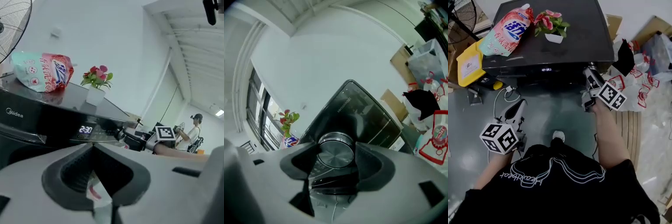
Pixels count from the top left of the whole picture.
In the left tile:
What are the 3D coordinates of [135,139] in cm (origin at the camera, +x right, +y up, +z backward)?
(8.9, -10.1, -34.0)

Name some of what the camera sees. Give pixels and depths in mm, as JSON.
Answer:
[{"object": "lit display", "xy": [85, 129], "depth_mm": 263}]

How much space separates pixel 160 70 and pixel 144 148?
1942 mm

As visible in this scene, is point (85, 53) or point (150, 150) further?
point (85, 53)

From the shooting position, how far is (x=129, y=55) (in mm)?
1133

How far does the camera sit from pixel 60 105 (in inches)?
7.87

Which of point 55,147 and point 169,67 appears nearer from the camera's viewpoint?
point 55,147

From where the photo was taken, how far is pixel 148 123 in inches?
106.47

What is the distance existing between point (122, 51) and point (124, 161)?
1.281 meters

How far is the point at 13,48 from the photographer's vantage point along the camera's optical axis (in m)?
0.244

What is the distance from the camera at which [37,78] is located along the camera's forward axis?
171 mm

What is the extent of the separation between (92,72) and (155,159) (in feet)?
1.028

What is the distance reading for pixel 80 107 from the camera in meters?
0.259

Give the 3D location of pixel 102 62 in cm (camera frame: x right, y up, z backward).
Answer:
(-9.8, 58.7, -96.0)

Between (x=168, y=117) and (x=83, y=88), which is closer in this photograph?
(x=83, y=88)

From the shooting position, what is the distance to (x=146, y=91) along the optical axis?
66.58 inches

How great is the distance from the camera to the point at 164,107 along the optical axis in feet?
9.691

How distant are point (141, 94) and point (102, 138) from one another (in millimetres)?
1506
